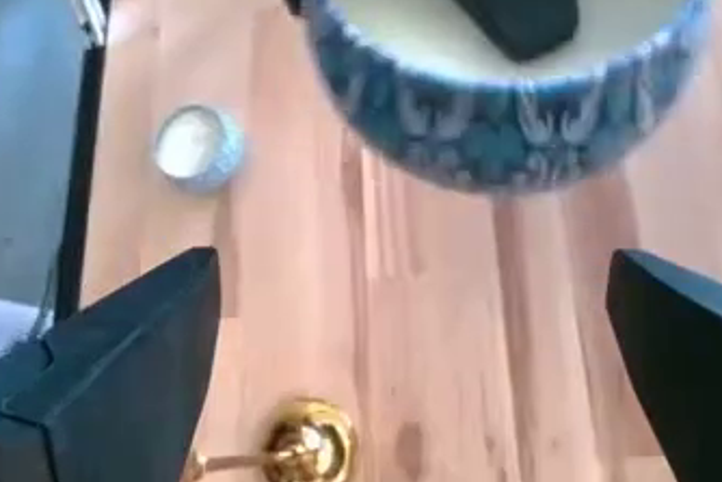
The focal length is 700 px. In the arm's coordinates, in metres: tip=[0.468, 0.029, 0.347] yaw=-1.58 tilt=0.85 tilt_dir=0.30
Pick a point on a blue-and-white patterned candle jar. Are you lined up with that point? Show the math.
Blue-and-white patterned candle jar: pixel (504, 128)
Where the gripper would land if lowered straight down: (576, 428)
Gap right in the picture ≈ 0.015 m (as if seen from straight overhead; perspective puts the point's pixel left of the landing spot)
Gap up in the picture ≈ 0.015 m
Picture right, in the arm's axes = (cos(yaw), sin(yaw)) = (cos(-1.58), sin(-1.58)) = (-0.009, -1.000)
Picture up, in the arm's axes = (-sin(yaw), cos(yaw)) = (1.000, -0.009)
Move = gap right × picture right + gap up × picture up = 0.015 × (-0.009, -1.000) + 0.015 × (1.000, -0.009) = (0.015, -0.015) m
Target = tip + move = (0.468, 0.029) + (0.015, -0.015) = (0.483, 0.014) m
Length of the move = √(0.015² + (-0.015)²) = 0.021 m
Lined up (within 0.02 m)? 0.021 ≥ 0.02, so no
